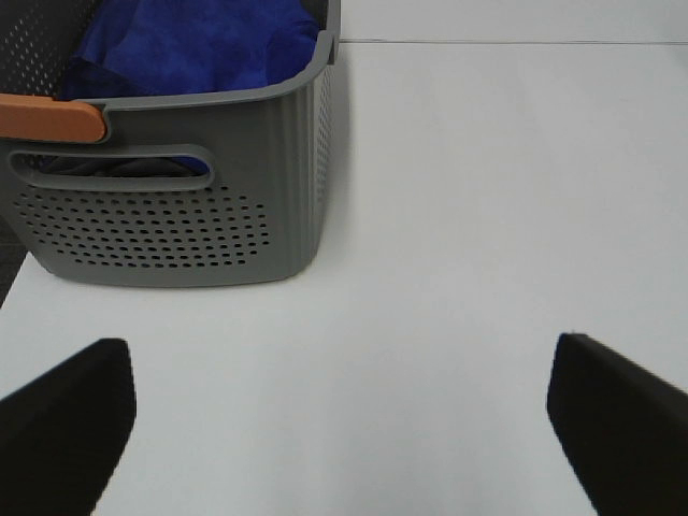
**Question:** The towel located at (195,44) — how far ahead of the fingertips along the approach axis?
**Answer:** 42.2 centimeters.

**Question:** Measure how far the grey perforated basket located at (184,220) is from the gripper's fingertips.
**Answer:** 26.5 centimeters.

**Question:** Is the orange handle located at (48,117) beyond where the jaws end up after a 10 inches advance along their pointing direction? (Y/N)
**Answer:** N.

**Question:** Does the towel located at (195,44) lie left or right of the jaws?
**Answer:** Left.

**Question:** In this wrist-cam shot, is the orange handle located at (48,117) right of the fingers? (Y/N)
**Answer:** N.

